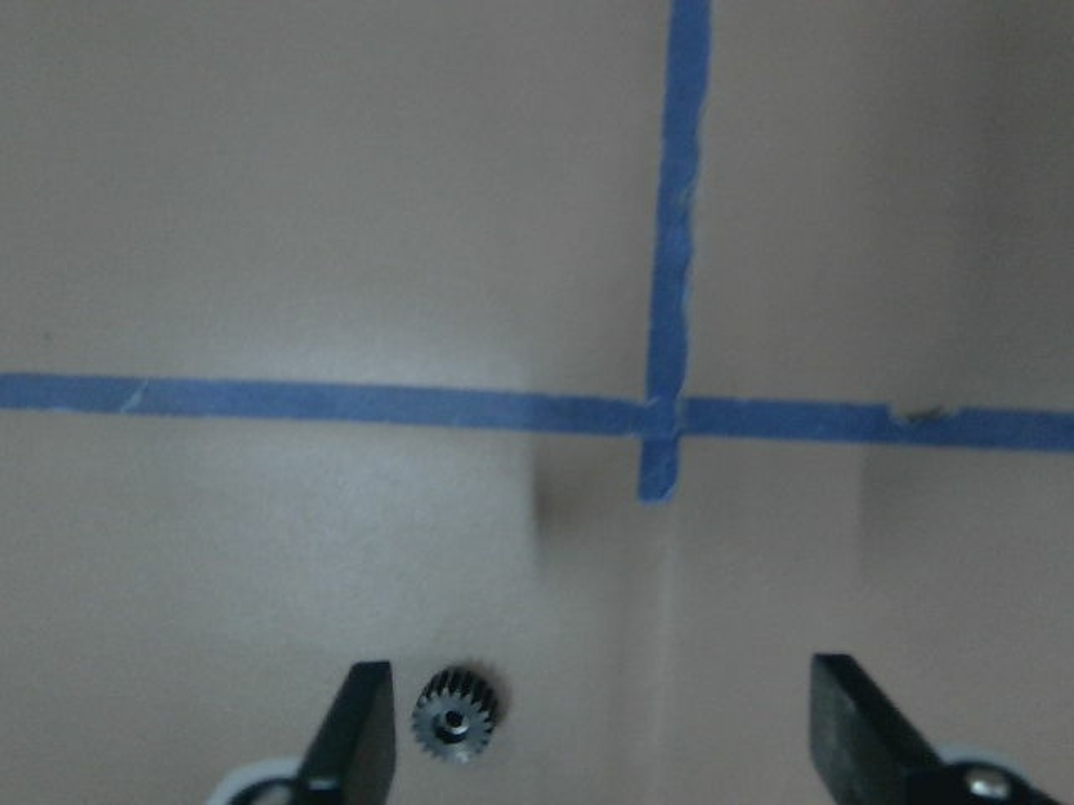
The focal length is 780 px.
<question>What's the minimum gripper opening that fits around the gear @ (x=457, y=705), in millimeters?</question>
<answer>21 millimeters</answer>
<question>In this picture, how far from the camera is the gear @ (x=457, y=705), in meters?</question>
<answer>0.204 meters</answer>
